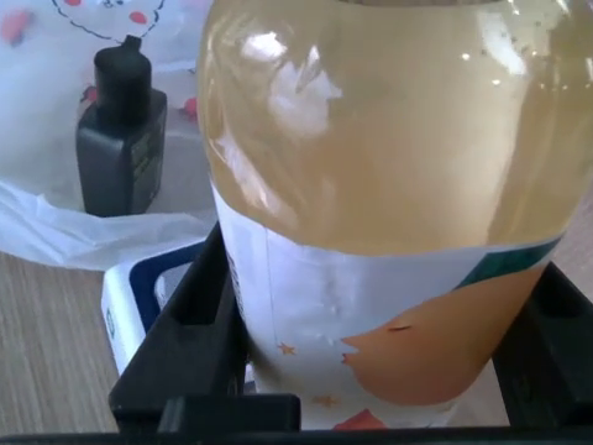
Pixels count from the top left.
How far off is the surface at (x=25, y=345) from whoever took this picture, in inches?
around 9.9in

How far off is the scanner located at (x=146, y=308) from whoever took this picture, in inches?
around 9.2in

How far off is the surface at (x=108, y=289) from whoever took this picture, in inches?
around 9.7in

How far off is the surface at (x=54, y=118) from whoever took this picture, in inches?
around 13.4in

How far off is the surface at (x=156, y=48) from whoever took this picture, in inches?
around 13.2in

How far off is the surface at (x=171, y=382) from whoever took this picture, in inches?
around 2.9in

